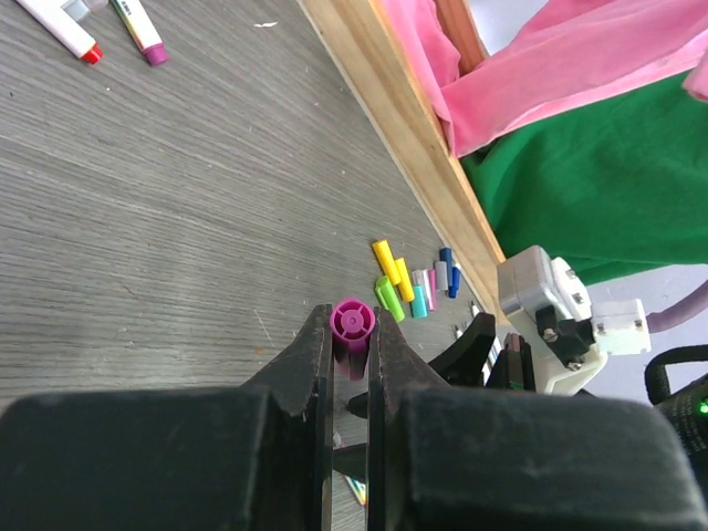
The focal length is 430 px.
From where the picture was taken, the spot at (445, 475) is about 3.8 cm away.
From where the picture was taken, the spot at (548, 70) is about 30.8 cm away.
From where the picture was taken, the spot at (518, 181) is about 52.2 cm away.
